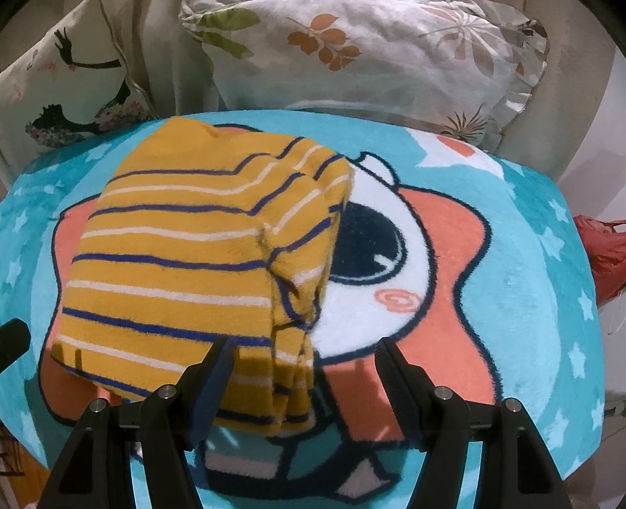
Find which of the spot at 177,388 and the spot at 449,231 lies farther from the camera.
The spot at 449,231.
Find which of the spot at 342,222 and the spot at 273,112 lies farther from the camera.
The spot at 273,112.
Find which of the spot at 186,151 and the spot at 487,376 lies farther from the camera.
The spot at 186,151.
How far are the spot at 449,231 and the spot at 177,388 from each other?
Roughly 25.6 cm.
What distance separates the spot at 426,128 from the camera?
About 32.4 cm.
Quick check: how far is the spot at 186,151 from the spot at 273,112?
Close to 14.5 cm.
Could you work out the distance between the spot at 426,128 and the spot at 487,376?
My estimate is 32.9 cm.
